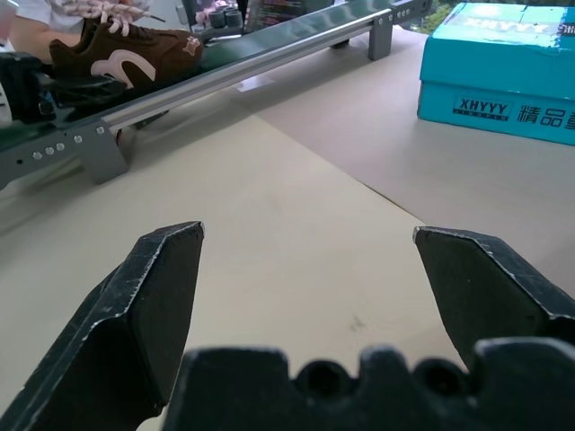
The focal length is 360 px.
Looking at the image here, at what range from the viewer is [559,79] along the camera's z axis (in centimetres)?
33.0

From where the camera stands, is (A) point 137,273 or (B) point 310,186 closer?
(A) point 137,273

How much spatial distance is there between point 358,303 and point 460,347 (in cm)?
17.0

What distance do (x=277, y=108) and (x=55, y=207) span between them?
30.5 centimetres

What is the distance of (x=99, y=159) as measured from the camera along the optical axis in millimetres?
394

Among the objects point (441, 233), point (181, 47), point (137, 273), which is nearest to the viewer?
point (137, 273)

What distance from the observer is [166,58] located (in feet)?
1.362

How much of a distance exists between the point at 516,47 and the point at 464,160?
113 millimetres

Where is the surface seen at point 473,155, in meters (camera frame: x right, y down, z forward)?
(0.197, -0.060, 0.367)

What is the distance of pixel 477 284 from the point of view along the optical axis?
0.075 metres

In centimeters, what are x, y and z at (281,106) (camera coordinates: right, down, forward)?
(-0.3, -15.3, 50.6)

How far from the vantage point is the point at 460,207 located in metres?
0.311

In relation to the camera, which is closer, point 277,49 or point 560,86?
point 560,86

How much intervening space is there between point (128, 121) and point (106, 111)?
0.081 ft

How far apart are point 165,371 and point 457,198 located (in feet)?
1.030

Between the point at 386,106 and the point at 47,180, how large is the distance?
0.441m

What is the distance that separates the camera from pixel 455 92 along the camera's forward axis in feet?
1.257

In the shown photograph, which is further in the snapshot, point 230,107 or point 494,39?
point 230,107

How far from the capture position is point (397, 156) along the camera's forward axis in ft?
1.246

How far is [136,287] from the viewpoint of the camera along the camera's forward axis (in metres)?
0.062

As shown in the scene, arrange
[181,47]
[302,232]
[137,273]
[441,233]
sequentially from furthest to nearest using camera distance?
[181,47] → [302,232] → [441,233] → [137,273]

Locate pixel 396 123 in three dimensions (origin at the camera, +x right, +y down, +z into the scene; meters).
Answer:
(0.137, -0.110, 0.431)

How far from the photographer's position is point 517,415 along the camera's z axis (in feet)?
0.146
